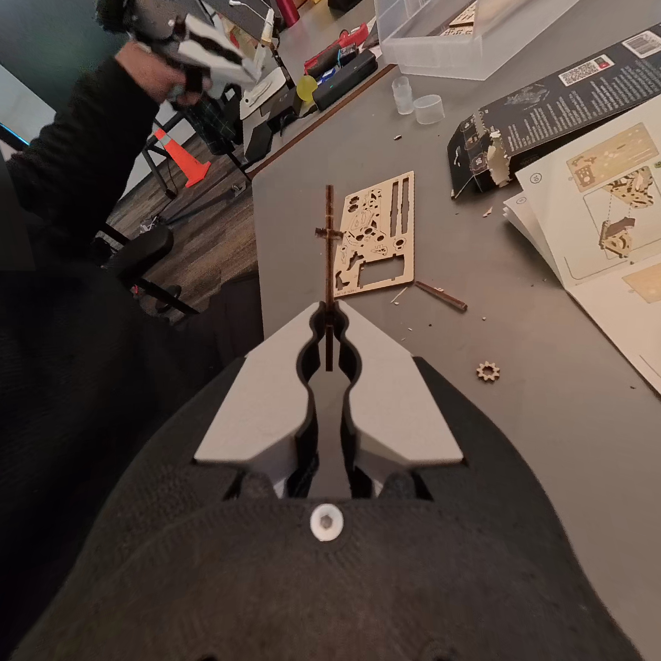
(1) Estimate depth: point (428, 120). [cm]
Solution: About 36.0 centimeters.
(2) Tell me the distance from the viewpoint to point (476, 357). [cm]
Solution: About 20.1 centimeters.
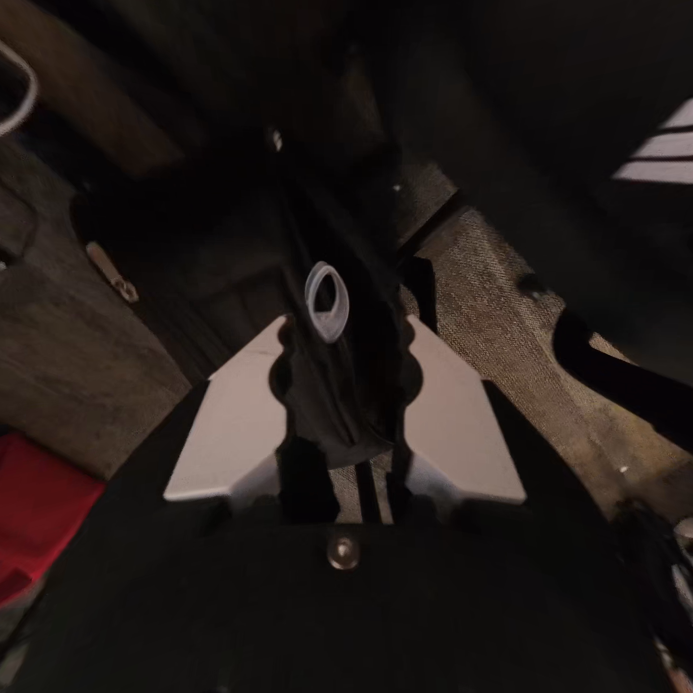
(3) Estimate depth: point (536, 176). [cm]
Solution: About 14.4 centimeters.
(4) Tell me the distance from the viewpoint to point (415, 462). [cm]
Solution: About 6.8 centimeters.
